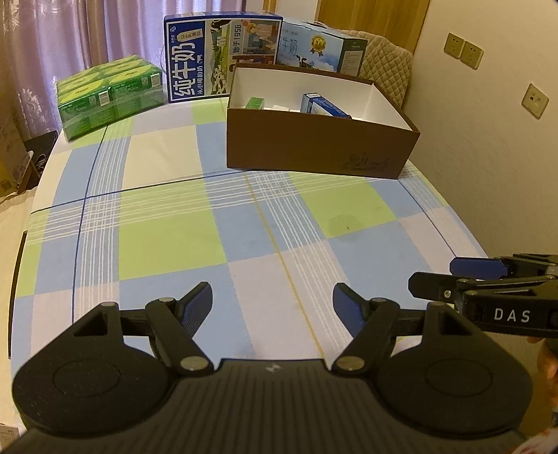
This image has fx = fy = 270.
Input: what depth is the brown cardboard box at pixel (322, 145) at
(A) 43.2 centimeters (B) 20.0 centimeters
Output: A
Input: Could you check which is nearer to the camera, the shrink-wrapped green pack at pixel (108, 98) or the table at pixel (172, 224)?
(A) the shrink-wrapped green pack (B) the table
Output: B
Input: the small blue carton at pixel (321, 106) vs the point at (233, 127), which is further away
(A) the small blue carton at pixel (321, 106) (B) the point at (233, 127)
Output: A
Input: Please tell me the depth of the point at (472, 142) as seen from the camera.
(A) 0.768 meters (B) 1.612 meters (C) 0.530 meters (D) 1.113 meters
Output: A
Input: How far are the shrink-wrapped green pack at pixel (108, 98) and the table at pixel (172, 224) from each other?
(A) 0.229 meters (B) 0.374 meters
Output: B
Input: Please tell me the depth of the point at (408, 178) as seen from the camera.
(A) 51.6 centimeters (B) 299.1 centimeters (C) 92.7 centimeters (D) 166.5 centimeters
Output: A
